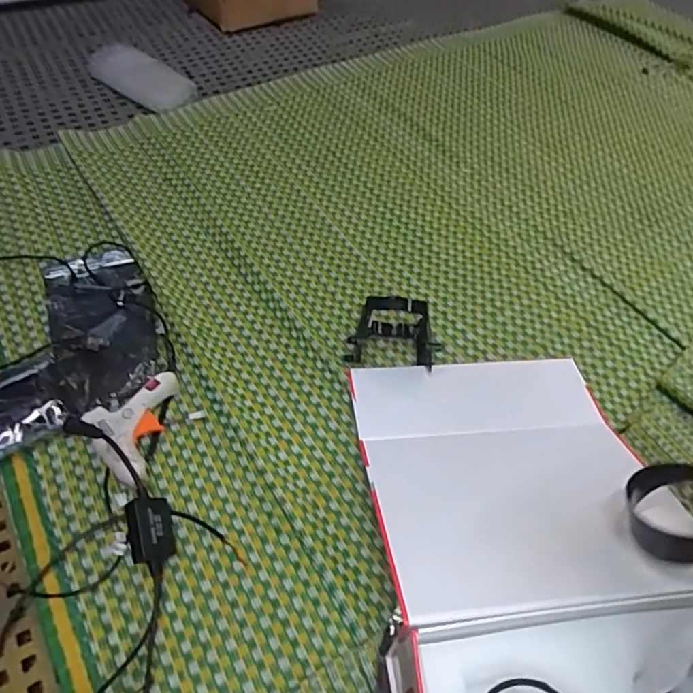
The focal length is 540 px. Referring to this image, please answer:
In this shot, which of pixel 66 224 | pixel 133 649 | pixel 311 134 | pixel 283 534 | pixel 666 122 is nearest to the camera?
pixel 133 649

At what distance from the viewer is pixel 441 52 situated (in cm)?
112.7

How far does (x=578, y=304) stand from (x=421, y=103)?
0.520m

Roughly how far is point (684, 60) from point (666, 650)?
49.82 inches

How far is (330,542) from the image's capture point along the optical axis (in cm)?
53.7

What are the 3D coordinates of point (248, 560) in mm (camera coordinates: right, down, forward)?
(-94, 206, 523)

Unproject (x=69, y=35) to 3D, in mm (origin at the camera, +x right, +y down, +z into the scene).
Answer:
(-605, -679, 1184)

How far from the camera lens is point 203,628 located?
48.7 centimetres

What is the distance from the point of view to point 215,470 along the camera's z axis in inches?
22.63

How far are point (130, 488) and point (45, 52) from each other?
100.7cm

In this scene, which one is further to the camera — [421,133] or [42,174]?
[421,133]

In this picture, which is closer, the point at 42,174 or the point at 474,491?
the point at 474,491

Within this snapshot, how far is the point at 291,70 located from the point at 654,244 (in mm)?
733

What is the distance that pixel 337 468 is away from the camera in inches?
23.29

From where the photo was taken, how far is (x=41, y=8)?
1.149 meters

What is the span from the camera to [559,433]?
58.8cm

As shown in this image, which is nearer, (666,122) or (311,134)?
(311,134)

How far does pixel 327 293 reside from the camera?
738mm

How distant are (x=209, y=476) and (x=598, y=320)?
1.788ft

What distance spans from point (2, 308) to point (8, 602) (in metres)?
0.363

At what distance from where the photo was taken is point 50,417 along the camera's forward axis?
1.820 feet

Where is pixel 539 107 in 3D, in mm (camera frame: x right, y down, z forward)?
(377, -468, 1061)

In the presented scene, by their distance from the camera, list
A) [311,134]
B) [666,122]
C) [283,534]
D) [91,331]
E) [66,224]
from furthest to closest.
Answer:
1. [666,122]
2. [311,134]
3. [66,224]
4. [91,331]
5. [283,534]
